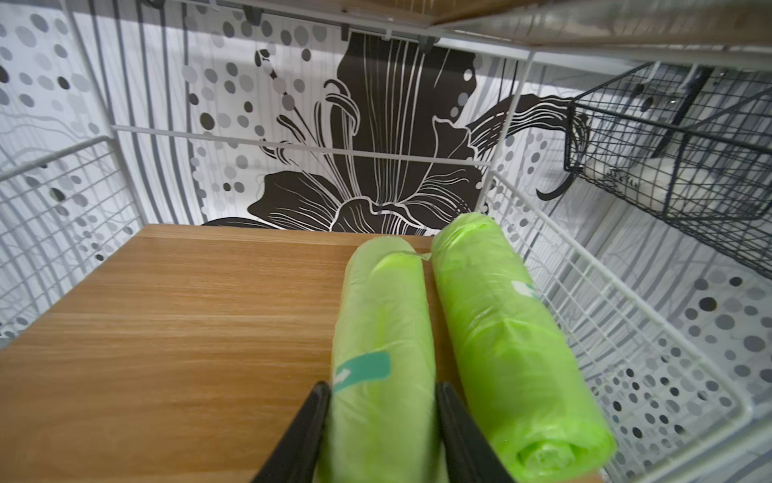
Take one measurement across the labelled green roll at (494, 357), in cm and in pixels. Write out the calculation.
True span ~ 4.8 cm
Edge pixels: (460, 375), (558, 327)
Apparent span = sqrt((558 - 460)**2 + (375 - 327)**2) = 109 px
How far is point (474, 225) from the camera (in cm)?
18.6
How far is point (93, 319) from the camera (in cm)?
15.5
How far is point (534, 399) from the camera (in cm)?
9.7
